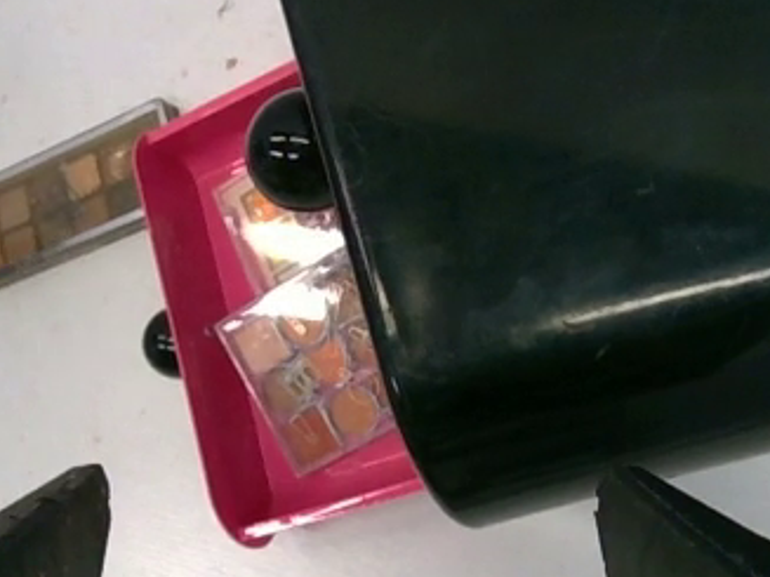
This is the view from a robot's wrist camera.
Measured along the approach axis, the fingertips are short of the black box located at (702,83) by 0.06 metres.
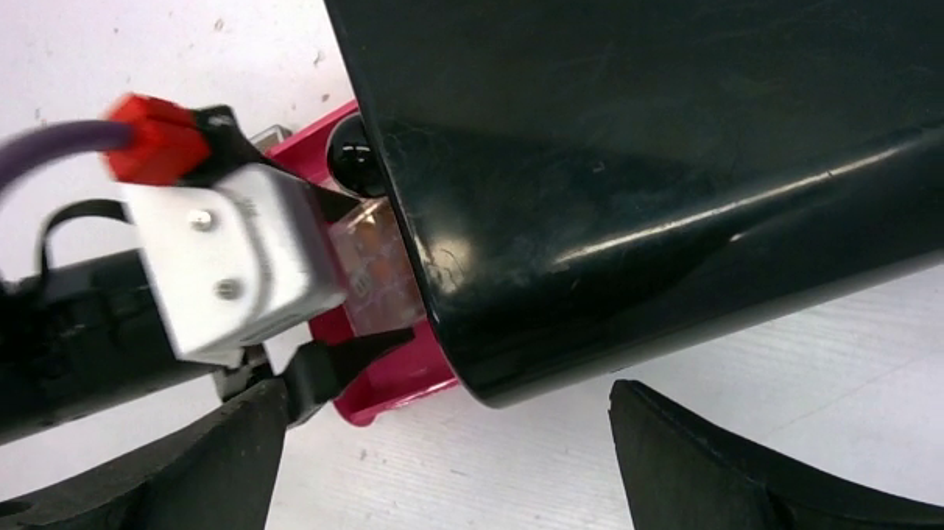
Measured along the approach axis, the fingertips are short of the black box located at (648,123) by 0.06 metres.
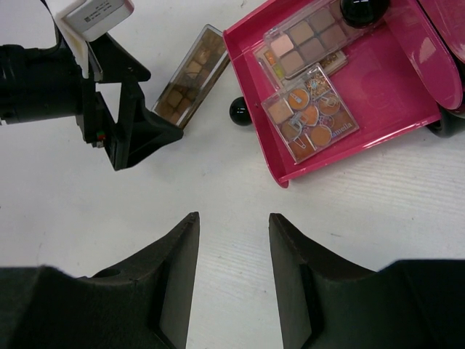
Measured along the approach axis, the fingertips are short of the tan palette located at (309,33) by 0.19 metres.
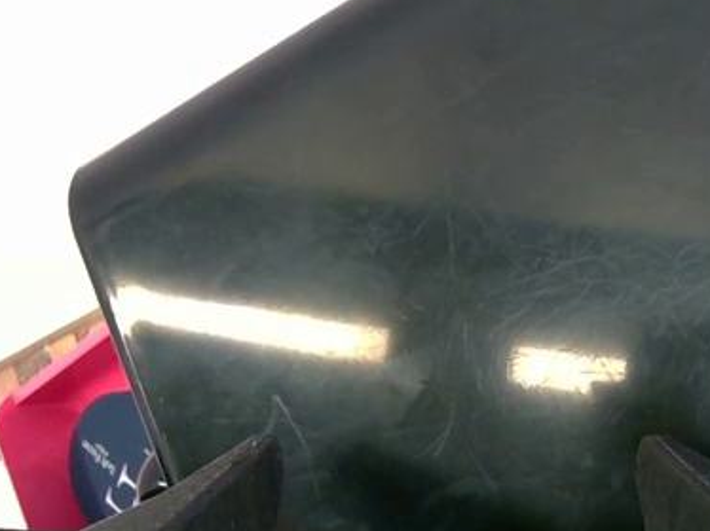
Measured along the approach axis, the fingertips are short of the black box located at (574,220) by 0.04 metres.
